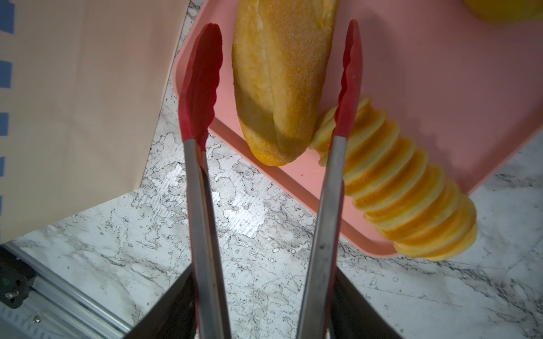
**Numbering them 1 and 2 from the left in this photo, which gets number 1, the long loaf at (279, 73) or the ridged roll at (405, 191)?**
The long loaf.

**Seen from the camera, does reaching the long loaf at (279, 73) from its left put the hand between the ridged roll at (405, 191) and the long loaf at (279, 73)?**
No.

